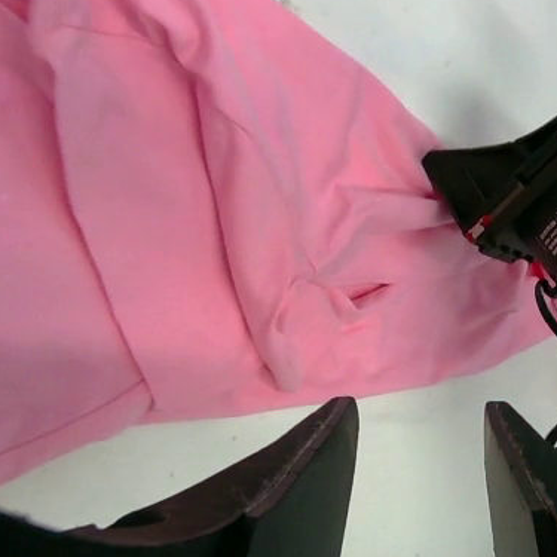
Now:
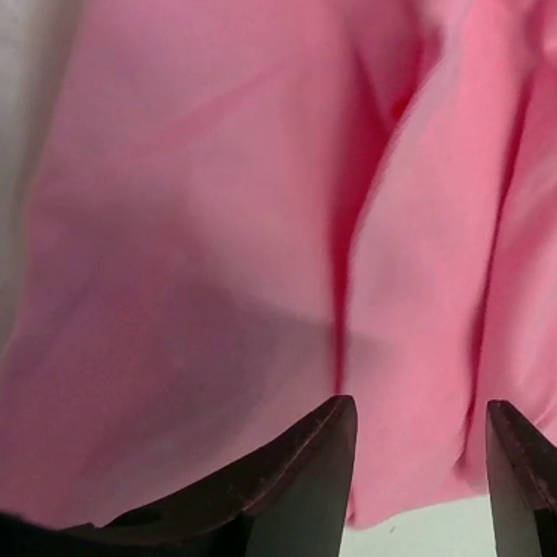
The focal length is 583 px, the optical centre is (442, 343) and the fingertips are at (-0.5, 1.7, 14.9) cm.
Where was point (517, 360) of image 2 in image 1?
[251, 277]
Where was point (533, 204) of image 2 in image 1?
[221, 163]
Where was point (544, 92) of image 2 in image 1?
[194, 89]
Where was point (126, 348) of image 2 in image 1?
out of view
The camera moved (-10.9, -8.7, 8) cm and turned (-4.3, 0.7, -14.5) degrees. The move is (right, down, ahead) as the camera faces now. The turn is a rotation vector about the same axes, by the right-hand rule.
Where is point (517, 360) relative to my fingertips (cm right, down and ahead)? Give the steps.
Same point in image 1: (251, 277)
Lens distortion: small
With the camera's turn undone = (251, 277) rotated by (4.3, -0.7, 14.5) degrees = (269, 185)
Shift in x = 269 - 517 = -248 px
Pixels from centre = 269 - 442 = -173 px
Depth = (focal length * move right - pixels from centre * move ahead) / shift = (583 * (-10.9) - (-173) * 8) / (-248) = (-6354.7 - (-1384)) / (-248) = -4970.7 / (-248) = 20.0 cm
Right of the camera = (x - centre x) * depth / focal length = (517 - 442) * 20.0 / 583 = 2.6 cm
Down from the camera = (y - centre y) * depth / focal length = (360 - 343) * 20.0 / 583 = 0.6 cm
Offset = (right, down, depth) - fingertips = (2.6, 0.6, 20.0) - (-0.5, 1.7, 14.9) = (3.1, -1.1, 5.1) cm
Between the fingers? no
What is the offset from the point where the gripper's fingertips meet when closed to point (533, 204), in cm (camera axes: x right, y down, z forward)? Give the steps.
Same point in image 1: (221, 163)
Lens distortion: small
With the camera's turn undone = (221, 163) rotated by (4.3, -0.7, 14.5) degrees = (266, 60)
Shift in x = 266 - 533 = -267 px
Pixels from centre = 266 - 442 = -176 px
Depth = (focal length * move right - pixels from centre * move ahead) / shift = (583 * (-10.9) - (-176) * 8) / (-267) = (-6354.7 - (-1408)) / (-267) = -4946.7 / (-267) = 18.5 cm
Right of the camera = (x - centre x) * depth / focal length = (533 - 442) * 18.5 / 583 = 2.9 cm
Down from the camera = (y - centre y) * depth / focal length = (204 - 343) * 18.5 / 583 = -4.4 cm
Offset = (right, down, depth) - fingertips = (2.9, -4.4, 18.5) - (-0.5, 1.7, 14.9) = (3.4, -6.1, 3.6) cm
Between the fingers? no
